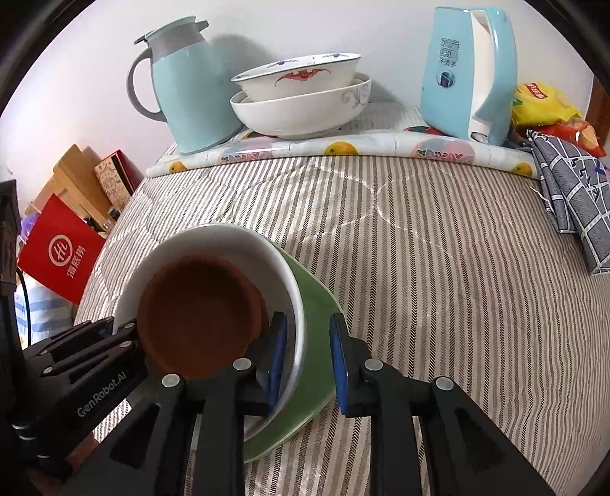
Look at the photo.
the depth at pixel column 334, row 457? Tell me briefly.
About 11.2 centimeters from the camera.
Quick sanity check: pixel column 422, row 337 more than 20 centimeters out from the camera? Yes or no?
No.
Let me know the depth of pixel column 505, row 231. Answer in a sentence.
It's roughly 17.3 centimeters from the lens.
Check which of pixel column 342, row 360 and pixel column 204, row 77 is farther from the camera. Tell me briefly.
Pixel column 204, row 77, by depth.
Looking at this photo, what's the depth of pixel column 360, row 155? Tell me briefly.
24.9 centimeters.
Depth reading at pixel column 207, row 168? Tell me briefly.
About 30.3 centimeters.
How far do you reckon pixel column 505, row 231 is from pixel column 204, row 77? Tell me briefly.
Looks like 43.2 centimeters.
